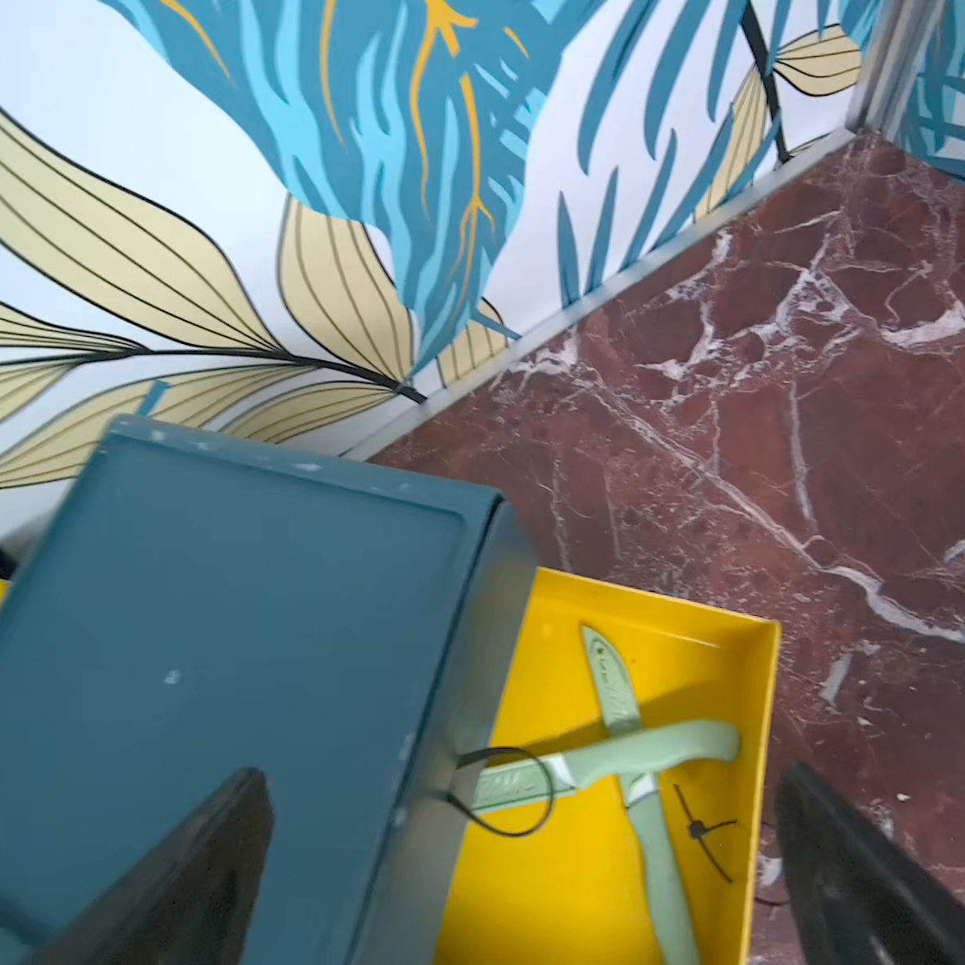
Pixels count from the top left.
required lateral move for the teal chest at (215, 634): left
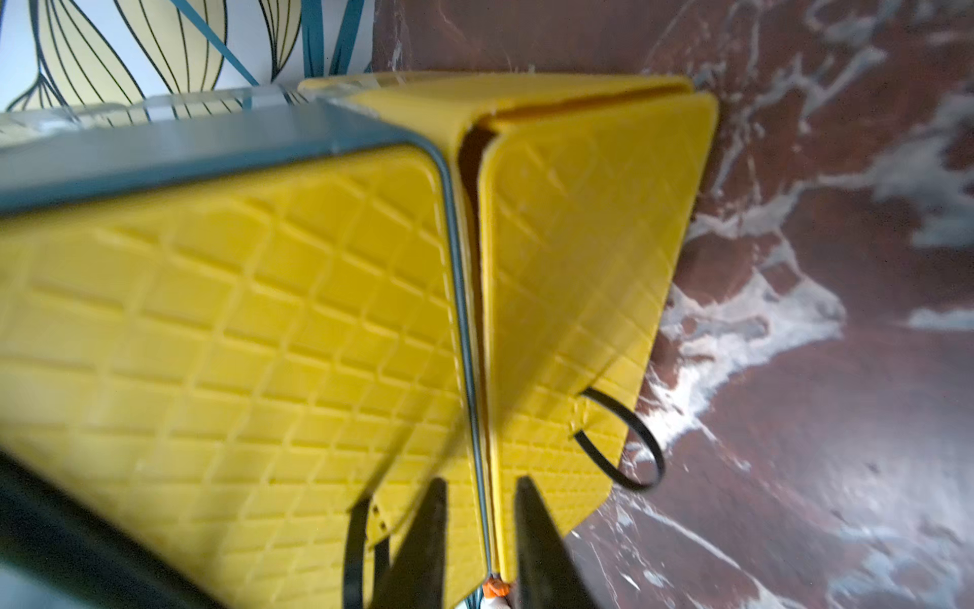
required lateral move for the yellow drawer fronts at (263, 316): left
